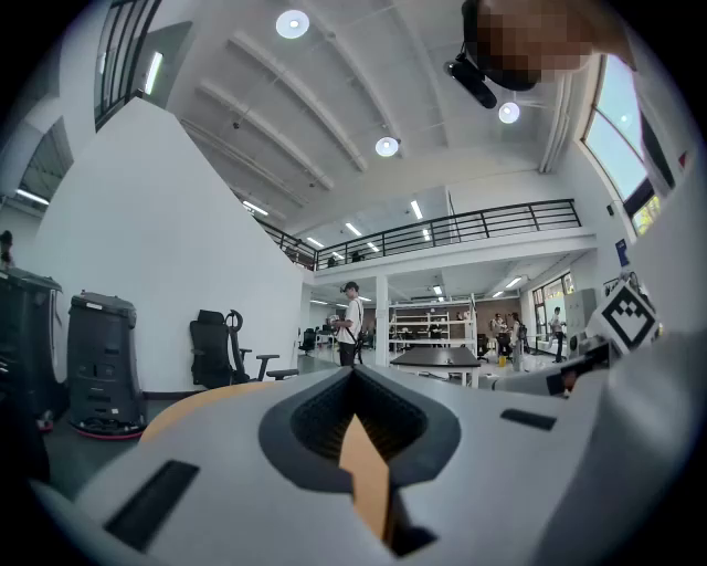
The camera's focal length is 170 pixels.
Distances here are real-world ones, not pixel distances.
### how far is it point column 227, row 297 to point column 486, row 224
about 543.2 centimetres

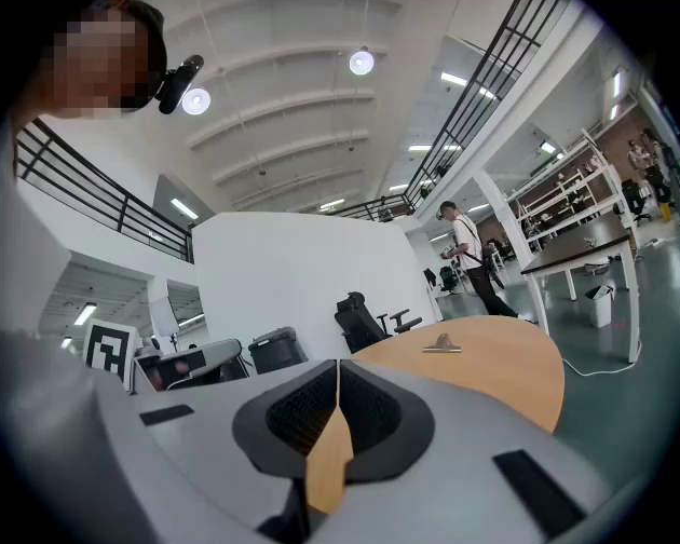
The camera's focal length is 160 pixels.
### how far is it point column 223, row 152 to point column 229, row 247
about 322.0 centimetres

